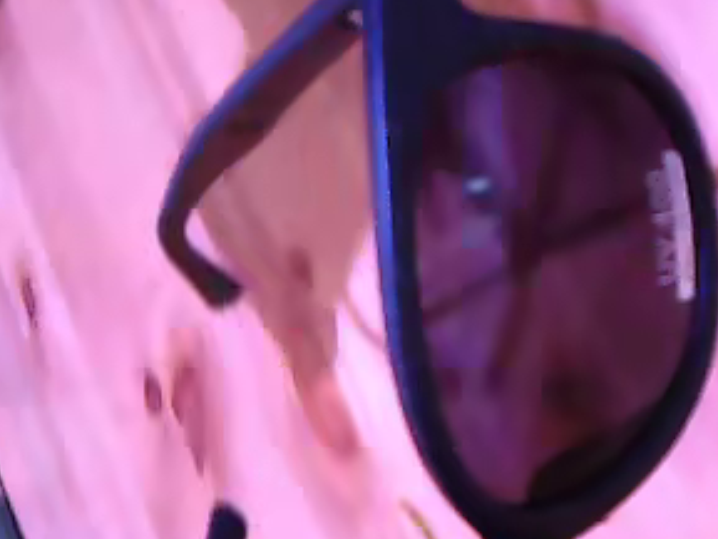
> Now find how far the small white sticker at x=667, y=224 is from the black sunglasses at x=552, y=276.
About 0.014 metres
> What's the depth of the small white sticker at x=667, y=224 in this frame?
About 0.120 metres
> How far does pixel x=363, y=376 sit from pixel x=624, y=296?
About 0.185 metres
> Kindly provide the distance between pixel x=371, y=416 and pixel x=590, y=423.
About 0.182 metres
> Guess how far the black sunglasses at x=552, y=276 is from the lens.
About 0.121 metres
> how far is pixel x=460, y=244 from pixel x=490, y=334 in real life
About 0.010 metres
